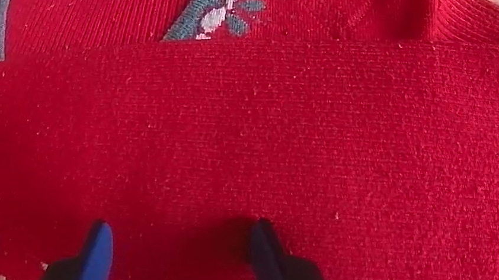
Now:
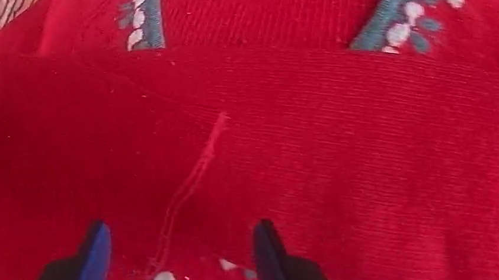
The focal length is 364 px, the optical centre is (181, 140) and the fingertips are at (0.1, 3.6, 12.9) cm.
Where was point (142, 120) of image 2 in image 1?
out of view
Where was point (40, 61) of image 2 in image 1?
out of view
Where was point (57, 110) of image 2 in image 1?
out of view
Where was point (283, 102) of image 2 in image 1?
[90, 102]
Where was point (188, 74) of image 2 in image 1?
[15, 84]
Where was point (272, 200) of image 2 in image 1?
[78, 201]
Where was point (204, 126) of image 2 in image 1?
[24, 133]
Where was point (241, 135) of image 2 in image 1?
[53, 139]
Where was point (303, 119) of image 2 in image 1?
[108, 117]
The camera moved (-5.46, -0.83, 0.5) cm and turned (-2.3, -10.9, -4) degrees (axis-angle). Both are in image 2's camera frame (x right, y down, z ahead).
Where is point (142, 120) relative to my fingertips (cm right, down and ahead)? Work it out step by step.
Match in image 1: out of view, so can't triangulate
Depth ≈ 19.0 cm
Right of the camera = (x - centre x) · depth / focal length = (142 - 181) · 19.0 / 364 = -2.0 cm
Down from the camera = (y - centre y) · depth / focal length = (120 - 140) · 19.0 / 364 = -1.0 cm
Offset = (right, down, depth) - fingertips = (-2.0, -1.0, 19.0) - (0.1, 3.6, 12.9) = (-2.1, -4.6, 6.1) cm
Would closing now pinch that exact spot? no
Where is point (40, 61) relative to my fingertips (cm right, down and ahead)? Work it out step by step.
Match in image 1: out of view, so can't triangulate
Depth ≈ 25.1 cm
Right of the camera ≈ -10.5 cm
Down from the camera ≈ -5.9 cm
Offset = (right, down, depth) - fingertips = (-10.5, -5.9, 25.1) - (0.1, 3.6, 12.9) = (-10.6, -9.5, 12.2) cm
Would closing now pinch that exact spot? no
